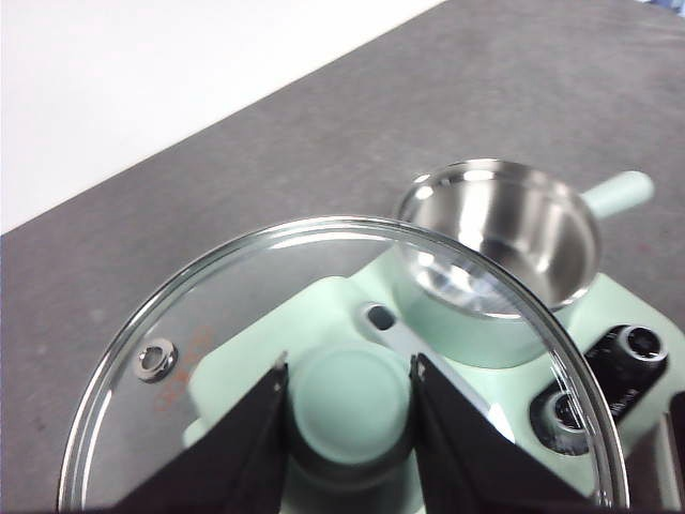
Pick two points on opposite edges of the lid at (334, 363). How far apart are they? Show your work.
True size ≈ 14.8 cm
Edge pixels: (101, 362), (586, 366)
Size in pixels = sqrt((586 - 101)^2 + (366 - 362)^2) = 485 px
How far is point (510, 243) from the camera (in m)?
0.44
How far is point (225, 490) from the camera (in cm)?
7.3
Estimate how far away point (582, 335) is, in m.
0.41
